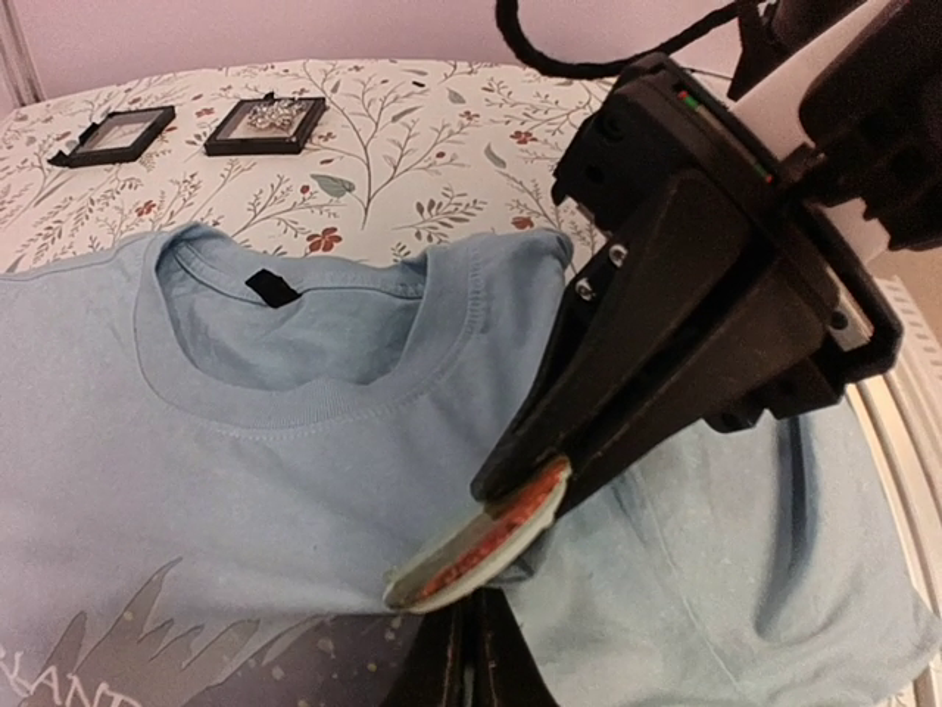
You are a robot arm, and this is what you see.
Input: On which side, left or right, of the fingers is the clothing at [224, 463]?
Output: Left.
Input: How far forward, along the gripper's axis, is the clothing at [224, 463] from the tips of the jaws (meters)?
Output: 0.065 m.
